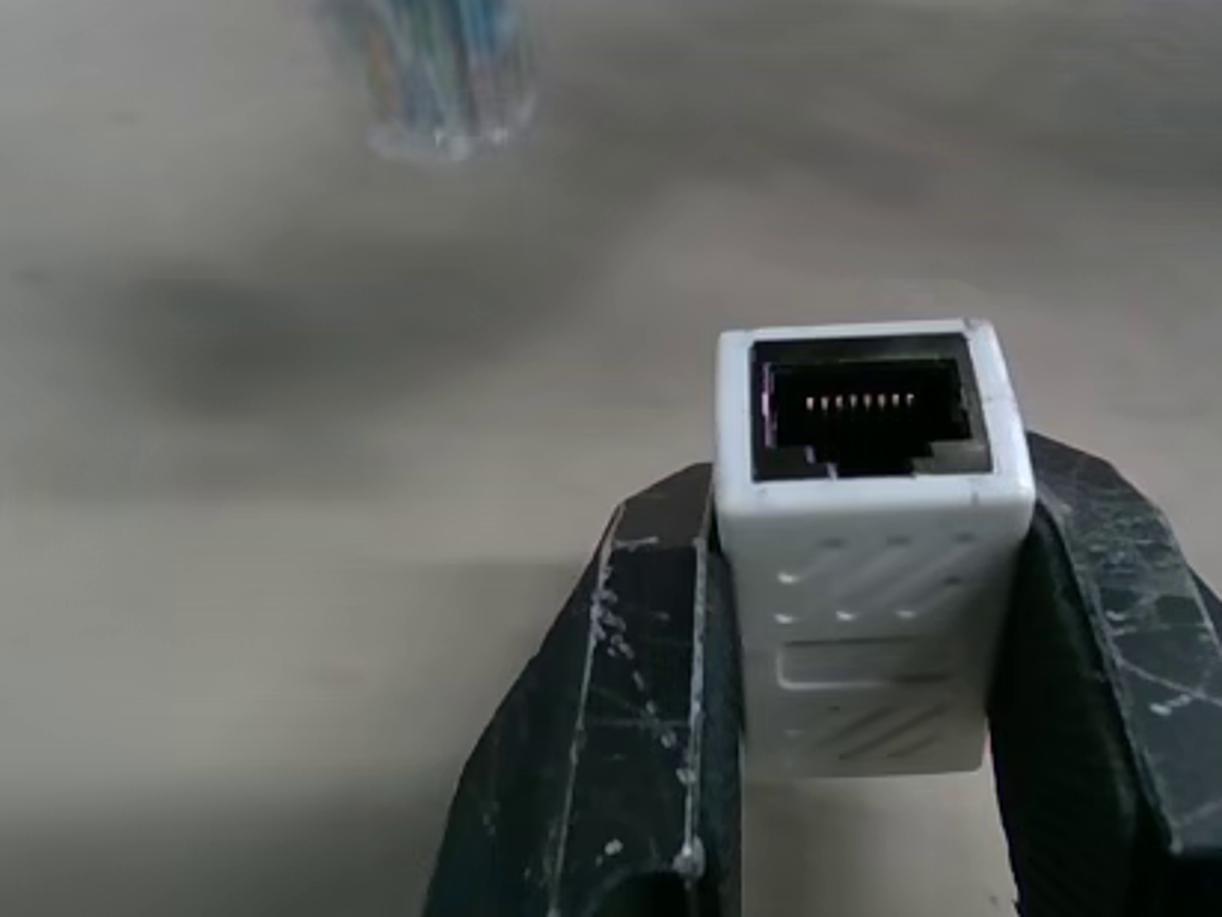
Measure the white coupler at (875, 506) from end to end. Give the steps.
Real size: about 3.5 cm
Endpoints: (867, 323), (887, 774)
Apparent size = sqrt((887 - 867)^2 + (774 - 323)^2) = 451 px
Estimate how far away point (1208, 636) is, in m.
0.07
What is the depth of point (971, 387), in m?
0.08
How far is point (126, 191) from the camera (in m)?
0.14
